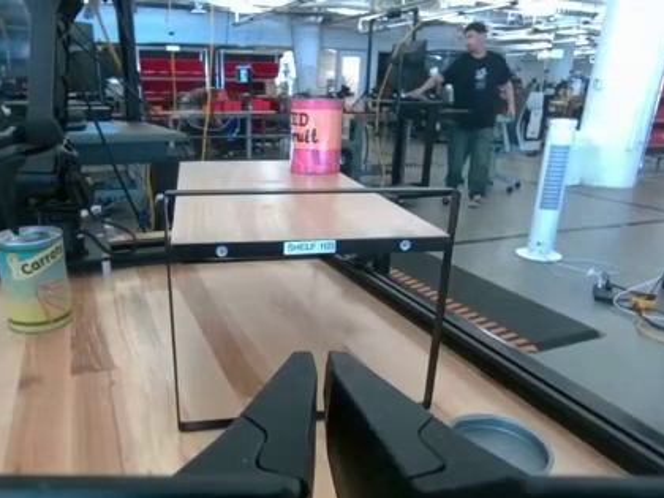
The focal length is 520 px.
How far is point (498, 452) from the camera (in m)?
0.330
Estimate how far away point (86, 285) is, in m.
0.671
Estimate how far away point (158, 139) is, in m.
1.282
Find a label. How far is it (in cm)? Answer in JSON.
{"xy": [294, 247], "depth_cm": 35.0}
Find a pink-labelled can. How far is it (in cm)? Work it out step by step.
Position in the image: (316, 113)
Opposite edges: (291, 135), (340, 135)
Size in pixels = 340 - 291 = 49 px
Physical size ~ 5.3 cm
Distance from the camera = focal length * physical size / size in pixels = 520 * 5.3 / 49 = 56.2 cm
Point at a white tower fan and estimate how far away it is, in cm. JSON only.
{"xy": [538, 252], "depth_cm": 321.7}
